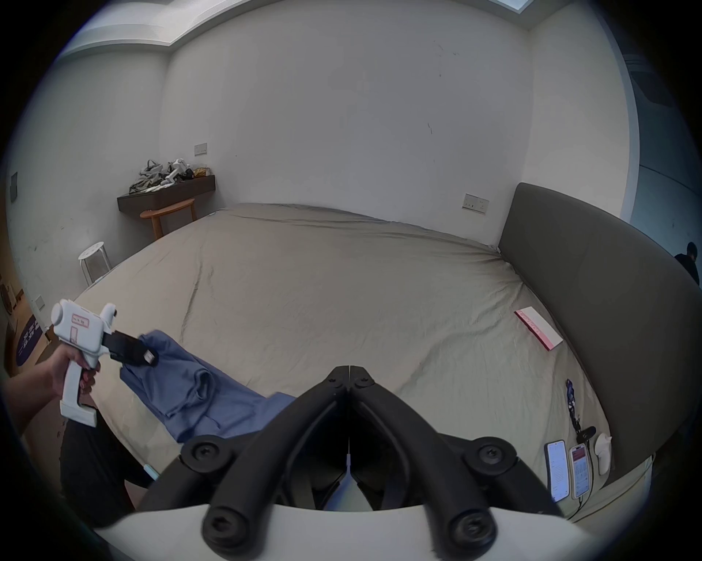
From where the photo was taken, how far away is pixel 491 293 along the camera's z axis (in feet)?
2.361

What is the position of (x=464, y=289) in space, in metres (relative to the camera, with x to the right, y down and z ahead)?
(0.432, 0.034, 0.715)

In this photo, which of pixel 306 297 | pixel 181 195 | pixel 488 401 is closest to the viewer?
pixel 488 401

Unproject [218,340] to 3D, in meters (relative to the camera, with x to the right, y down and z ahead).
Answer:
(-0.313, 0.141, 0.411)

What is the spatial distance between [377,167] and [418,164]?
25.9 cm

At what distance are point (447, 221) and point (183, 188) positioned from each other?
1909 millimetres

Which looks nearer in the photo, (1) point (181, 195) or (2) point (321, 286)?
(2) point (321, 286)

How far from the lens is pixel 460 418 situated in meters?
0.316

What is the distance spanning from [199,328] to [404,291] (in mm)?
612

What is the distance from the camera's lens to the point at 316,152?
46.48 inches

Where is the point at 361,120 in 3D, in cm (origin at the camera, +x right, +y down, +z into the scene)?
(6.3, -98.1, 102.3)

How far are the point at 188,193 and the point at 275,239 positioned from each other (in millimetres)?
1040

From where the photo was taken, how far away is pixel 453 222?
4.049 ft

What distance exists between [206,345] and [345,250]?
64.3 centimetres

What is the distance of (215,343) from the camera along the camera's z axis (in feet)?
1.319

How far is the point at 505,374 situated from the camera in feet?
1.313

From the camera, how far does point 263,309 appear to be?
0.520 metres

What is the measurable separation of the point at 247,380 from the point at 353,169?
1265mm

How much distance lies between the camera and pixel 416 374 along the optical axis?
40.8 cm

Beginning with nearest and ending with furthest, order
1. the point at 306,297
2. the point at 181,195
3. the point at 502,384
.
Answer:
the point at 502,384, the point at 306,297, the point at 181,195

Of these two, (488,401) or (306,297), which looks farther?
(306,297)

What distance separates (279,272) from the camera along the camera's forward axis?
682 mm

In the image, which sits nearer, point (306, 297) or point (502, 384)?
point (502, 384)
